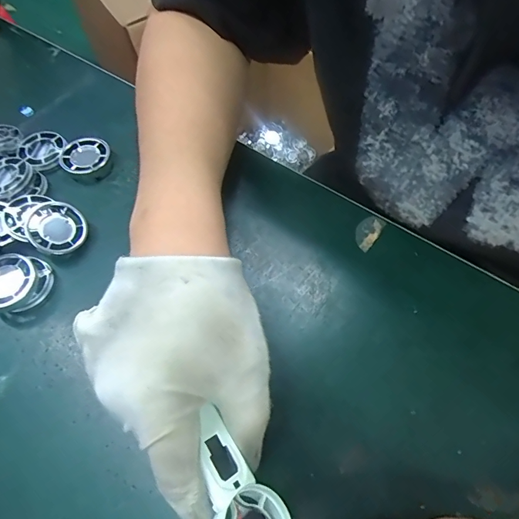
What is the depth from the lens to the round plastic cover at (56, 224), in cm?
29.2
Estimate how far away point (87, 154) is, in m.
0.330
